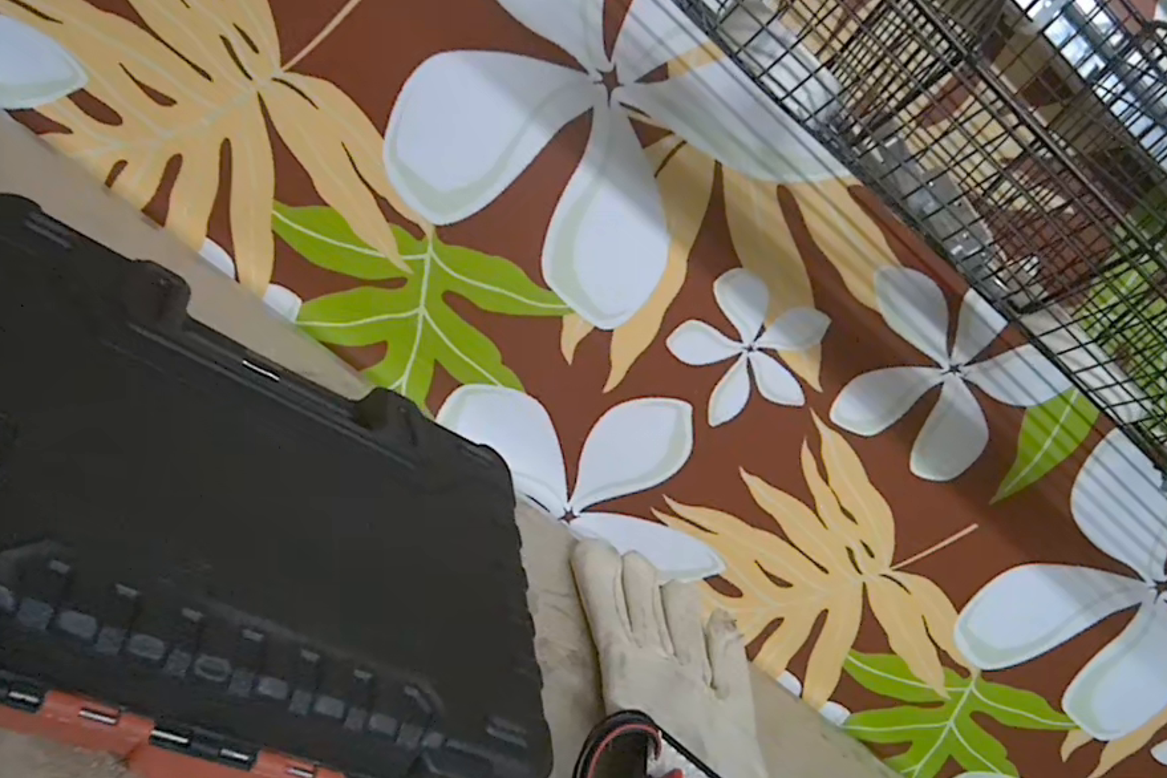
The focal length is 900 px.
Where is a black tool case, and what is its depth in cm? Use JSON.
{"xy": [88, 529], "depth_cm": 27.8}
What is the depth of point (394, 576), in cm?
35.7
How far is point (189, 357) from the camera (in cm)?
36.2
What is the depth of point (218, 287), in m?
0.539
